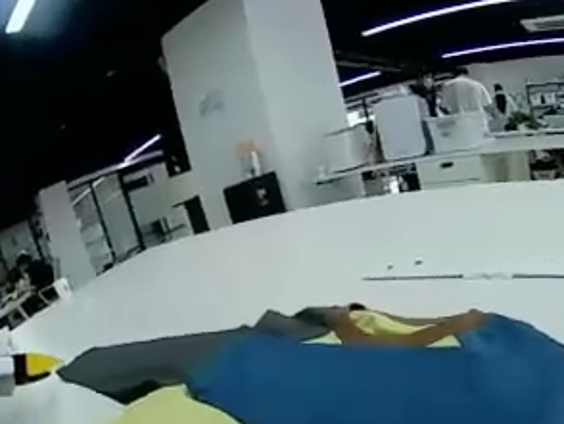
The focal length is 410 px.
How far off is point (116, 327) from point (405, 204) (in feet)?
2.132

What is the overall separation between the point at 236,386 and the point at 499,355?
0.197 metres

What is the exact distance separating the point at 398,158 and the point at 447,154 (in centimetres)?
33.3

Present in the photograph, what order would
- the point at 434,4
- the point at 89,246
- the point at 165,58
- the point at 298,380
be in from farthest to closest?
the point at 89,246 > the point at 434,4 > the point at 165,58 > the point at 298,380

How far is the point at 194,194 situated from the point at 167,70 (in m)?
1.139

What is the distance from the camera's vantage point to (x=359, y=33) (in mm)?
4787

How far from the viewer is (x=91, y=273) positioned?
5.578m

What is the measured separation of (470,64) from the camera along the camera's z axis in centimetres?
590.7

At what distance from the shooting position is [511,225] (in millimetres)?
517

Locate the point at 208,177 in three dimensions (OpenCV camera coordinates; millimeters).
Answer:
(-602, -298, 3261)

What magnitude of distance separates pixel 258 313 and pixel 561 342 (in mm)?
333

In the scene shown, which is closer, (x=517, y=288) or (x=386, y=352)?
(x=386, y=352)

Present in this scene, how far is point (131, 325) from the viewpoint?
0.625 meters

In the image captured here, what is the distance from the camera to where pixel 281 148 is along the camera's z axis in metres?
2.844

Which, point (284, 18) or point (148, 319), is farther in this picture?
point (284, 18)

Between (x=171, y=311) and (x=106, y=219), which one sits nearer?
(x=171, y=311)

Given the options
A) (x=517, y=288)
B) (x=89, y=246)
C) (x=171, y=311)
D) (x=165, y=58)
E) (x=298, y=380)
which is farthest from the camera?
(x=89, y=246)

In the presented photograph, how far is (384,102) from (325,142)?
0.528 metres

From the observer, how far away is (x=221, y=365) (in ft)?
1.110

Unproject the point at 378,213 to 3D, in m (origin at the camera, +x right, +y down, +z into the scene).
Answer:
(0.207, 0.002, 0.858)

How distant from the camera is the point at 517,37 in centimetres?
518.1

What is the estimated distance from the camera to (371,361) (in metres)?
0.263

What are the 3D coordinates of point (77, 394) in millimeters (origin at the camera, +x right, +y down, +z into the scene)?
(-265, 193, 419)
